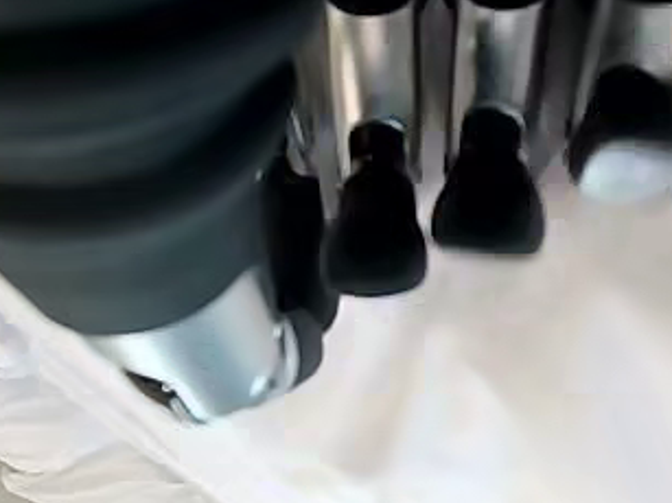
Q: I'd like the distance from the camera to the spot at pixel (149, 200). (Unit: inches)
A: 2.8 in
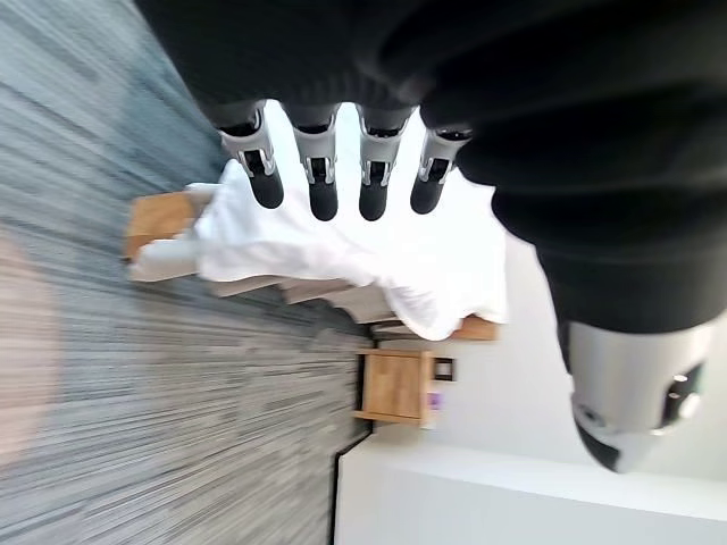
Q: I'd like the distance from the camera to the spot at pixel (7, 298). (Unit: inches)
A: 21.0 in
